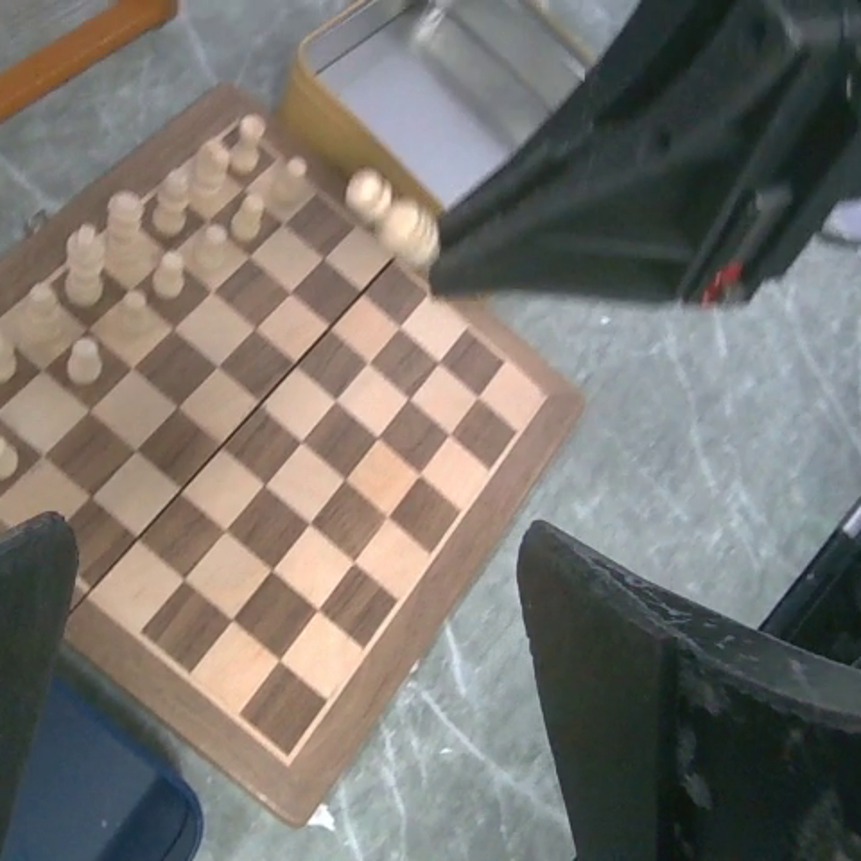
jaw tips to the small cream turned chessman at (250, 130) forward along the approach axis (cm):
30.5
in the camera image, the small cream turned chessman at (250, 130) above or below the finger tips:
above
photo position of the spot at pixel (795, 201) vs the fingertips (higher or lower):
higher
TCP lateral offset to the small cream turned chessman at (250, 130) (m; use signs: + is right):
-0.037
